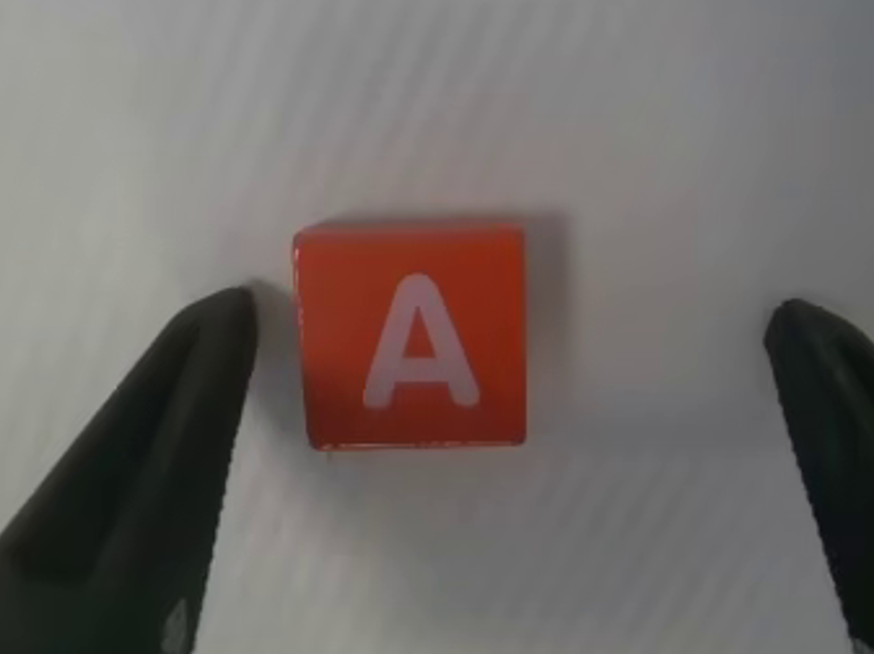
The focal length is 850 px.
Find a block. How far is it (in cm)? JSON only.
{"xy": [408, 336], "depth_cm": 11.0}
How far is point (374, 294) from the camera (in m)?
0.109
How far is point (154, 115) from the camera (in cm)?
11.8
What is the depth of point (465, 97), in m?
0.117
